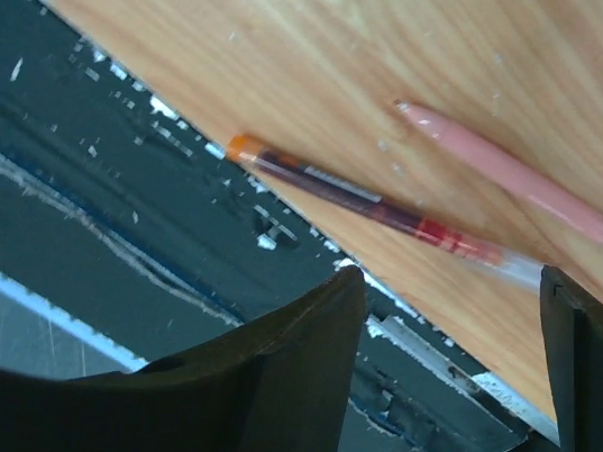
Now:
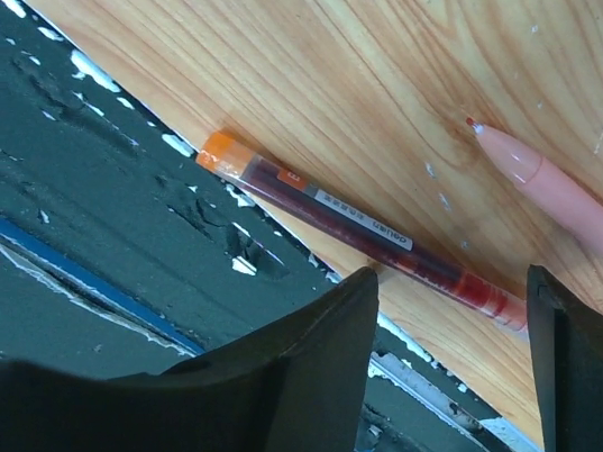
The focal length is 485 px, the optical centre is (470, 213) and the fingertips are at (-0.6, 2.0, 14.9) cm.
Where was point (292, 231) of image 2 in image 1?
[296, 208]
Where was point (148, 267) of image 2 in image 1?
[201, 251]
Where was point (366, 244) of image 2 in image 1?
[345, 201]
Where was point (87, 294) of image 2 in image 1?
[161, 274]
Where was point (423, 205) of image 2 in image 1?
[381, 172]
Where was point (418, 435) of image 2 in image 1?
[424, 399]
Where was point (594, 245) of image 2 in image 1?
[517, 192]
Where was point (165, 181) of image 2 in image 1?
[209, 180]
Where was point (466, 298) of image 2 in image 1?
[428, 233]
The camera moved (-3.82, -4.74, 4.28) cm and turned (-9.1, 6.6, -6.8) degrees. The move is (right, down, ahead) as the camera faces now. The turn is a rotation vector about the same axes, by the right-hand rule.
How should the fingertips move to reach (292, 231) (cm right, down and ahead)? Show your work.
Same point in image 1: (296, 208)
Lens distortion: small
Corrected for the turn = (296, 208) rotated by (9.1, -6.6, 6.8) degrees = (233, 102)
Parallax in y = 102 - 231 = -129 px
Pixels from centre = 102 - 213 = -111 px
Depth = (focal length · move down - pixels from centre · move ahead) / parallax = (485 · (-4.74) - (-111) · 4.28) / (-129) = (-2298.9 - (-475.08)) / (-129) = -1823.82 / (-129) = 14.1 cm
Right of the camera = (x - centre x) · depth / focal length = (292 - 470) · 14.1 / 485 = -5.2 cm
Down from the camera = (y - centre y) · depth / focal length = (231 - 213) · 14.1 / 485 = 0.5 cm
Offset = (right, down, depth) - fingertips = (-5.2, 0.5, 14.1) - (-0.6, 2.0, 14.9) = (-4.6, -1.5, -0.8) cm
Would closing now pinch that exact spot? maybe
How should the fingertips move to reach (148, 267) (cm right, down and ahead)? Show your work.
Same point in image 1: (201, 251)
Lens distortion: small
Corrected for the turn = (201, 251) rotated by (9.1, -6.6, 6.8) degrees = (123, 136)
Parallax in y = 136 - 267 = -131 px
Pixels from centre = 136 - 213 = -77 px
Depth = (focal length · move down - pixels from centre · move ahead) / parallax = (485 · (-4.74) - (-77) · 4.28) / (-131) = (-2298.9 - (-329.56)) / (-131) = -1969.34 / (-131) = 15.0 cm
Right of the camera = (x - centre x) · depth / focal length = (148 - 470) · 15.0 / 485 = -10.0 cm
Down from the camera = (y - centre y) · depth / focal length = (267 - 213) · 15.0 / 485 = 1.7 cm
Offset = (right, down, depth) - fingertips = (-10.0, 1.7, 15.0) - (-0.6, 2.0, 14.9) = (-9.4, -0.3, 0.1) cm
Would closing now pinch that exact spot? no
